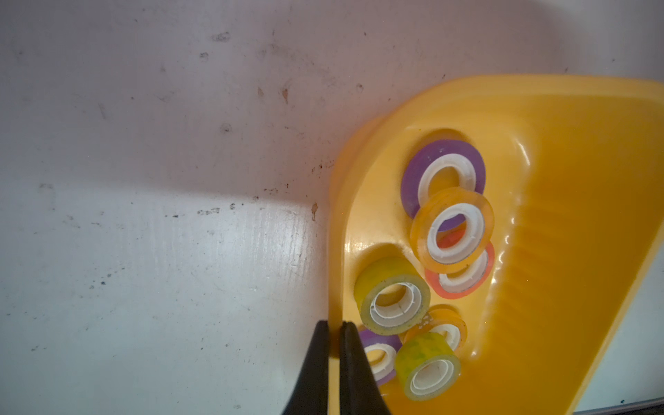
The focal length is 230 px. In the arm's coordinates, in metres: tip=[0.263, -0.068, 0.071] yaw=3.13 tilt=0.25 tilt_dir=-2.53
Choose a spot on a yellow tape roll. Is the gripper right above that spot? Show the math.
Yellow tape roll: at (386, 319)
Going straight down, the gripper lands at: (313, 254)
Error right in the picture ≈ 0.048 m
Error up in the picture ≈ -0.044 m
Picture right, in the arm's axes = (cos(yaw), sin(yaw)) = (cos(3.13), sin(3.13)) = (-1.000, 0.012)
Picture up, in the arm's axes = (-sin(yaw), cos(yaw)) = (-0.012, -1.000)
Move = error right * picture right + error up * picture up = 0.048 * (-1.000, 0.012) + (-0.044) * (-0.012, -1.000) = (-0.047, 0.045) m
New position = tip + move = (0.263, -0.068) + (-0.047, 0.045) = (0.216, -0.023) m
Length of the move = sqrt((-0.047)^2 + 0.045^2) = 0.065 m
Lined up (within 0.02 m)? 0.065 >= 0.02, so no
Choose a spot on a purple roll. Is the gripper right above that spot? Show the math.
Purple roll: at (446, 153)
Going straight down, the gripper lands at: (313, 254)
Error right in the picture ≈ 0.079 m
Error up in the picture ≈ 0.061 m
Picture right, in the arm's axes = (cos(yaw), sin(yaw)) = (cos(3.13), sin(3.13)) = (-1.000, 0.012)
Picture up, in the arm's axes = (-sin(yaw), cos(yaw)) = (-0.012, -1.000)
Move = error right * picture right + error up * picture up = 0.079 * (-1.000, 0.012) + 0.061 * (-0.012, -1.000) = (-0.080, -0.060) m
New position = tip + move = (0.263, -0.068) + (-0.080, -0.060) = (0.183, -0.128) m
Length of the move = sqrt((-0.080)^2 + (-0.060)^2) = 0.100 m
Lined up (within 0.02 m)? 0.100 >= 0.02, so no
